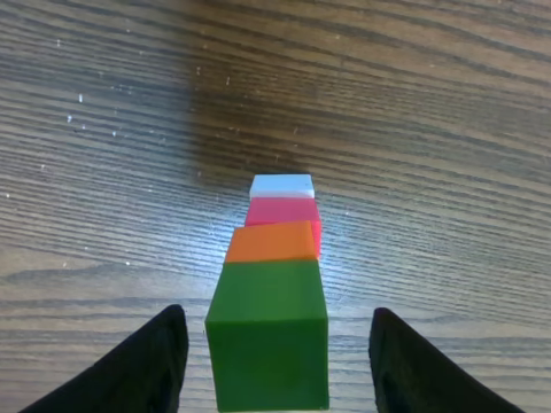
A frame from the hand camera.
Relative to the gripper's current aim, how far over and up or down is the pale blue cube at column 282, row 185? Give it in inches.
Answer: Right: 0.0 inches; up: 0.3 inches.
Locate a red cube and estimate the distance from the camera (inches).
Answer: column 282, row 211, 5.2 inches
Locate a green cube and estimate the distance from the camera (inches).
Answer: column 269, row 327, 3.1 inches
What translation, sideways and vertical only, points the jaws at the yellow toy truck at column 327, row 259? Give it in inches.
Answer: I don't see the yellow toy truck anywhere in the frame.
